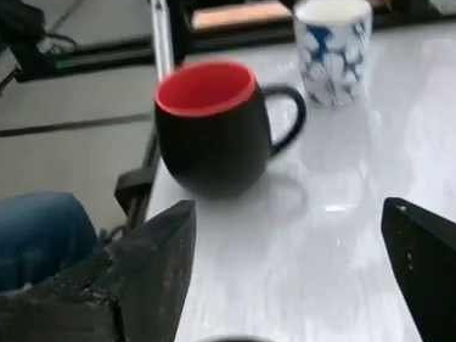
**Does the TCP fall short of the red-lined black mug after 380 millimetres along its heading?
Options: Yes | No**
No

**On which side, left or right, of the fingers is the red-lined black mug?
Options: left | right**
left

